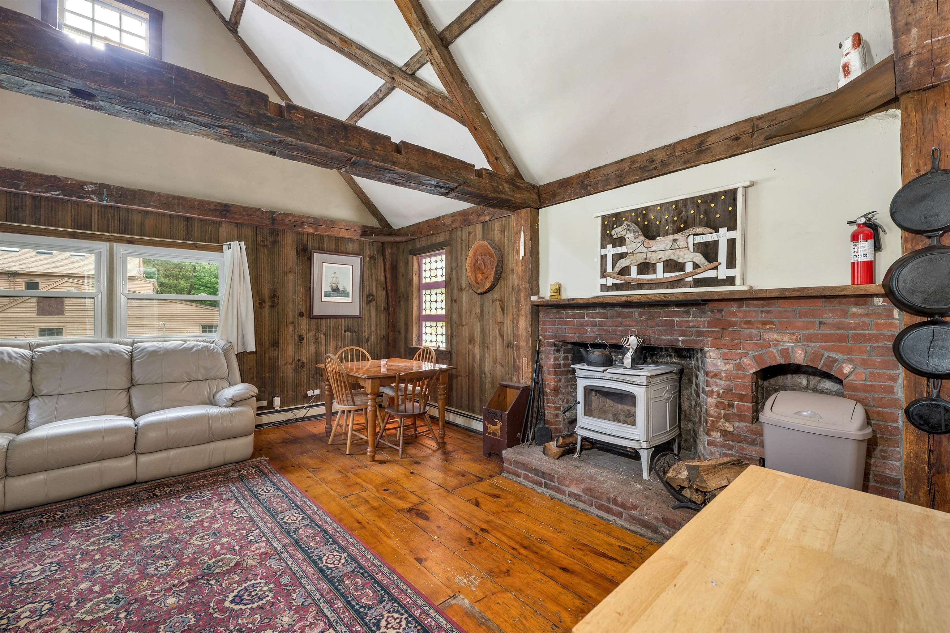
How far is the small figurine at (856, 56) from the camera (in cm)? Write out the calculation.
Edge pixels: (859, 32), (838, 87)
Actual size ≈ 30.6 cm
Apparent size = √((859 − 838)² + (87 − 32)²) = 59 px
Focal length ≈ 370 px
Depth = focal length × actual size / apparent size = 370 × 30.6 / 59 = 191.9 cm
